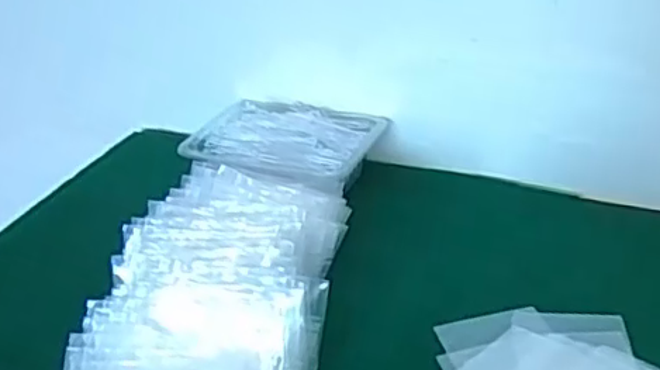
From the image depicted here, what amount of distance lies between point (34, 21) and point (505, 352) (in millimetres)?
796

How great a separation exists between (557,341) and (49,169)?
2.756 ft

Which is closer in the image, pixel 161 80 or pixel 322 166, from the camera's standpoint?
pixel 322 166

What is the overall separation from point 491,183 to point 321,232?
19.6cm

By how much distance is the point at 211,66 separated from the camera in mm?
1250

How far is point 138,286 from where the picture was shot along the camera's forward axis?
54.1 cm

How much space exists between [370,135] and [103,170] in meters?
0.31

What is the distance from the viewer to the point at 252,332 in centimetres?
57.1

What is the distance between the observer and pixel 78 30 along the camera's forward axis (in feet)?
3.64

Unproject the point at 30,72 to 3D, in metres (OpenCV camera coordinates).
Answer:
(-0.412, -0.154, 1.089)

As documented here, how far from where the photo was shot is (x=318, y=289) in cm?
54.9

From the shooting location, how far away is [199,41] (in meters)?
1.22

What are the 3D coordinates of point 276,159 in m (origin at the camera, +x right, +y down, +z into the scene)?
(-0.049, -0.022, 0.716)

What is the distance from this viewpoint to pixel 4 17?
103.0 cm

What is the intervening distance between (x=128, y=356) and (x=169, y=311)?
0.129 ft

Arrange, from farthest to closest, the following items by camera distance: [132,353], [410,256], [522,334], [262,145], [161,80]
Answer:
[161,80] > [262,145] > [410,256] > [522,334] > [132,353]

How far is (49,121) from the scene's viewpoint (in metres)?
1.13

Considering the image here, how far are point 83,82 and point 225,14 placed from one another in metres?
0.24

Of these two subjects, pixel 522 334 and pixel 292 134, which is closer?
pixel 522 334

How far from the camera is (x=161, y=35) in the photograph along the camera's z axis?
117.6 centimetres

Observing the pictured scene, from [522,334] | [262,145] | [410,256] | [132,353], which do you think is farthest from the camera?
[262,145]

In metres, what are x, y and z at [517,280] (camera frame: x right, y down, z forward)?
(0.148, 0.076, 0.628)
